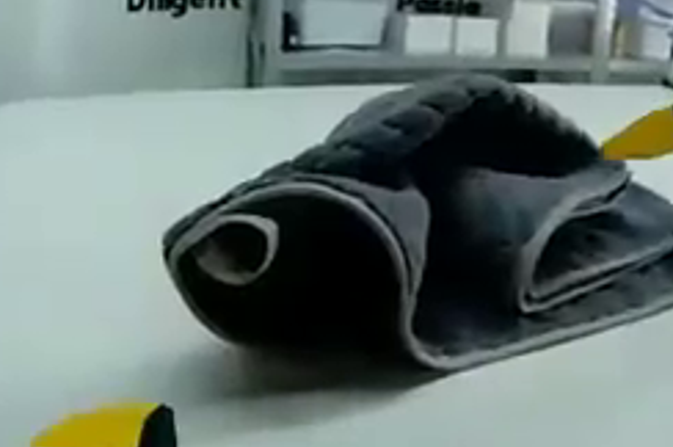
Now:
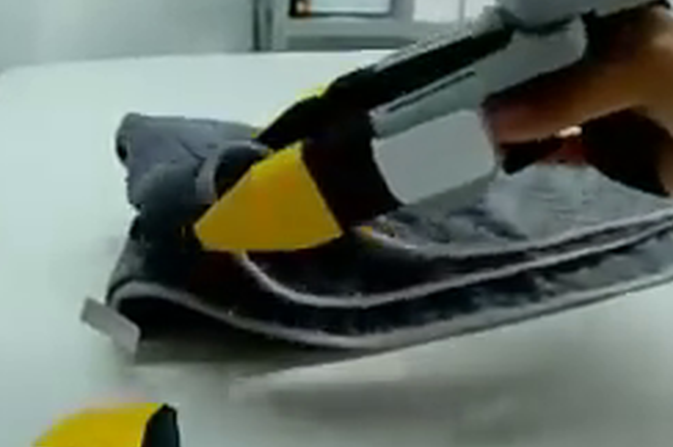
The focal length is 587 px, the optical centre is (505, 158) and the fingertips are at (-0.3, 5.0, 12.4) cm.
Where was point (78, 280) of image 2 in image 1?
[79, 314]
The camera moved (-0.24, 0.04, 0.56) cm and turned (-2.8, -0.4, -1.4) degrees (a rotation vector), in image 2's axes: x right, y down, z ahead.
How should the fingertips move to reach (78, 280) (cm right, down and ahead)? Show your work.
In image 1: (79, 314)
Lens distortion: too large to triangulate
Depth ≈ 22.7 cm
Right of the camera ≈ -21.0 cm
Down from the camera ≈ 6.0 cm
Offset = (right, down, depth) - fingertips = (-21.0, 6.0, 22.7) - (-0.3, 5.0, 12.4) = (-20.7, 1.0, 10.3) cm
Between the fingers? no
